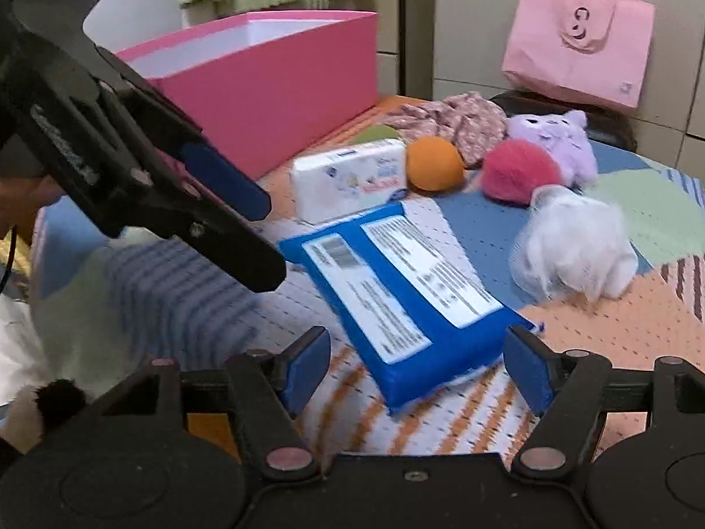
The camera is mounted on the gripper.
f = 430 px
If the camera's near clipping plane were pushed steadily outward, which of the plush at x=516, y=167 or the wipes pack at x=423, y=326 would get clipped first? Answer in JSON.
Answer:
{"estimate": "the wipes pack"}
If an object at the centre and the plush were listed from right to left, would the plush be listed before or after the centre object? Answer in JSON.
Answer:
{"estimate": "before"}
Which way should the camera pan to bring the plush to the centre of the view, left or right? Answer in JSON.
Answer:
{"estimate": "right"}
